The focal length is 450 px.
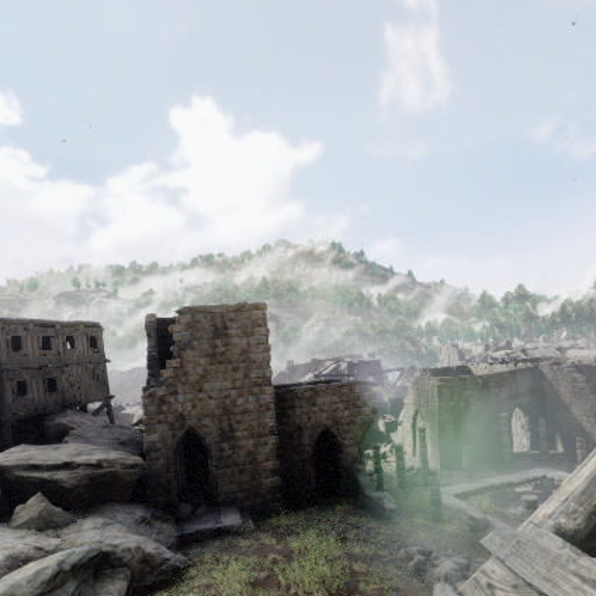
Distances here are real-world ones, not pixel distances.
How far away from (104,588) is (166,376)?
9.54 meters

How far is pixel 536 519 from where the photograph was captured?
149 inches

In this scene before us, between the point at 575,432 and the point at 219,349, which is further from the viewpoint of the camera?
the point at 575,432

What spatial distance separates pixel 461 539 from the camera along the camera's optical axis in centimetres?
1874

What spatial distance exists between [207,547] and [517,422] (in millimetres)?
28575

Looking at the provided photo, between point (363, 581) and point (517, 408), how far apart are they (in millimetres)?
27479

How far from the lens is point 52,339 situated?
3218cm

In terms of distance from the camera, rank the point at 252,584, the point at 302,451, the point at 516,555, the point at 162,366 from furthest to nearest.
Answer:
the point at 162,366
the point at 302,451
the point at 252,584
the point at 516,555

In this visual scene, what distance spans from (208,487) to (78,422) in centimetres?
1126

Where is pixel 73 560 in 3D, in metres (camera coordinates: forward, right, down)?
(13.09, -6.34, 7.61)

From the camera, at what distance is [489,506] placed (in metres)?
24.1

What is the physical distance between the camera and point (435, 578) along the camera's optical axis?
14249mm

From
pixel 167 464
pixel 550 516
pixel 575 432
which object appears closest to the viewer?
pixel 550 516

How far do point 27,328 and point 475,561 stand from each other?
2873cm

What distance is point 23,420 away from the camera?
31.4 metres

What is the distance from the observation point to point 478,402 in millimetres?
33637

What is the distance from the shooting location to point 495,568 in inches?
138

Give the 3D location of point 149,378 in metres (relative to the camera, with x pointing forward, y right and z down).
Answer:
(23.85, -7.45, 4.35)

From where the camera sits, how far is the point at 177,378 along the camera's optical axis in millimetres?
21750

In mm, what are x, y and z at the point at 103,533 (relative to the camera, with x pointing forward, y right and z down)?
(15873, -6684, 8313)

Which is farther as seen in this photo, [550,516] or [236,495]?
[236,495]

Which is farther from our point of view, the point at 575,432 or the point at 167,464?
the point at 575,432

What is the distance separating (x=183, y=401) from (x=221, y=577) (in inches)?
353
